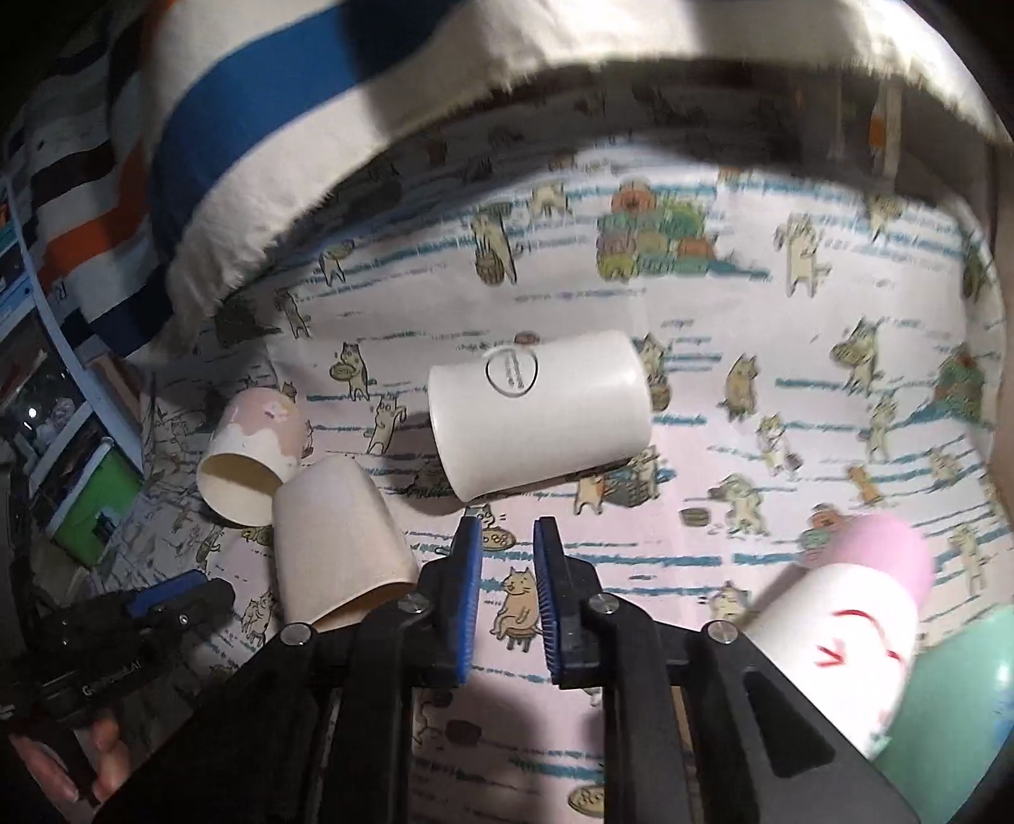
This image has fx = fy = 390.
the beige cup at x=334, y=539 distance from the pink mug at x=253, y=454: 0.130 m.
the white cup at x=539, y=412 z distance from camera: 0.189 m.
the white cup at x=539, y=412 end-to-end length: 0.110 m.
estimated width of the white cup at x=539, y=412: 0.074 m.
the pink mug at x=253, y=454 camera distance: 0.228 m.
